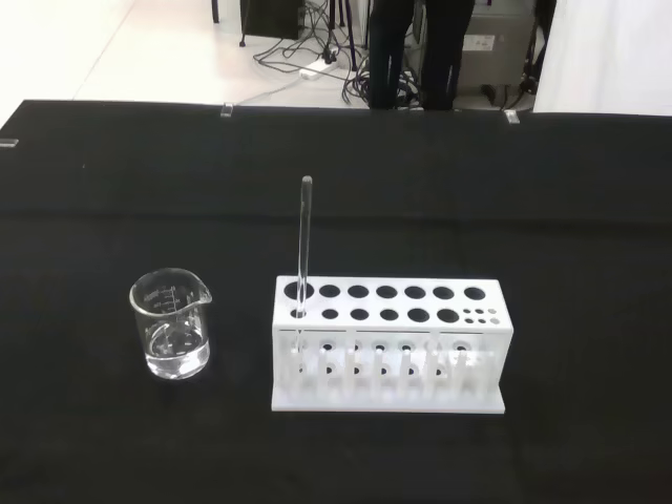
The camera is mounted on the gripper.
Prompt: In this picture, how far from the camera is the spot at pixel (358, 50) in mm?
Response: The camera is 3093 mm from the spot at pixel (358, 50).

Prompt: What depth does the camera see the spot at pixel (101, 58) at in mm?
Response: Approximately 2989 mm.

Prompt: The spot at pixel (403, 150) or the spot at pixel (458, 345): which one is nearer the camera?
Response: Looks like the spot at pixel (458, 345).

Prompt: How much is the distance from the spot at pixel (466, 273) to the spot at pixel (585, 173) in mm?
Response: They're about 328 mm apart.

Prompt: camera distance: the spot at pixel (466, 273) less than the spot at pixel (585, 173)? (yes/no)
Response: yes

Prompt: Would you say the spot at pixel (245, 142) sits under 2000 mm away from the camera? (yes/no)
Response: yes

